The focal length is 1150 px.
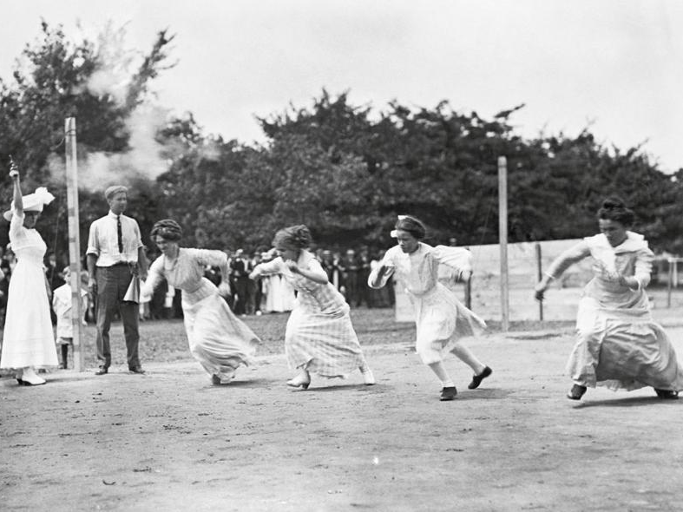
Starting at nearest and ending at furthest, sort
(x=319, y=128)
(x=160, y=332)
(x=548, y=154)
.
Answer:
(x=160, y=332)
(x=319, y=128)
(x=548, y=154)

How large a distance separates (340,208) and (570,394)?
102ft

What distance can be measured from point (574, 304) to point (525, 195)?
22948 millimetres

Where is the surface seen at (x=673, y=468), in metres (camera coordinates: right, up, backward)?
(1.70, -1.09, -5.89)

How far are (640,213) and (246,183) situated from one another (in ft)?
83.5

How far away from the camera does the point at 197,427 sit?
26.4 feet

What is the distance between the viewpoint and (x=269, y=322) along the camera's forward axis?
2598cm

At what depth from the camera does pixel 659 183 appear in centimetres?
5537

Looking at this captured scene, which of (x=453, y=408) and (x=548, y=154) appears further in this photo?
(x=548, y=154)

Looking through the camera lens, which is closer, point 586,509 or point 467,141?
point 586,509

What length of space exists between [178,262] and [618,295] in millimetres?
4553

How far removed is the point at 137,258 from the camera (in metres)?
12.7

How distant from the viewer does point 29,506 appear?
5.48 metres

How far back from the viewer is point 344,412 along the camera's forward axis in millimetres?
8641

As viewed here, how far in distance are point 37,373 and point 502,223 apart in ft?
29.7

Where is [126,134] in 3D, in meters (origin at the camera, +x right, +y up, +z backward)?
(-4.69, 2.64, -25.03)

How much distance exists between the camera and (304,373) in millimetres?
10766

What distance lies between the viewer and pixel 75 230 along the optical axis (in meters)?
13.3

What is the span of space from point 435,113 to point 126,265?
112 feet

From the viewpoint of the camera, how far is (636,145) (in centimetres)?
5712

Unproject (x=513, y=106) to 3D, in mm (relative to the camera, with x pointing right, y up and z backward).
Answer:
(7026, 6121, -46997)

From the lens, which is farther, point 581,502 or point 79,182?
point 79,182

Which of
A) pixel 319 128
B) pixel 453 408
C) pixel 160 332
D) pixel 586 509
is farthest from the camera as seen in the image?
pixel 319 128
